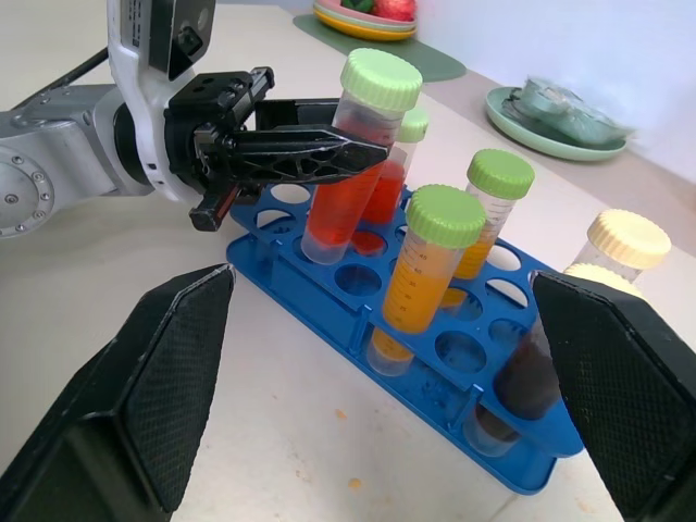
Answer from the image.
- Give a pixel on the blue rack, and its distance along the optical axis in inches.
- [358, 310], 9.3 inches
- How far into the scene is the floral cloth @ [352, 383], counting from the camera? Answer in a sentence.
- I don't see a floral cloth.
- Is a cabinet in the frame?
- no
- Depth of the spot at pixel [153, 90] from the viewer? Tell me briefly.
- Looks like 7.7 inches.
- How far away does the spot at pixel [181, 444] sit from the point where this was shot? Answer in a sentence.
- That's 2.8 inches.
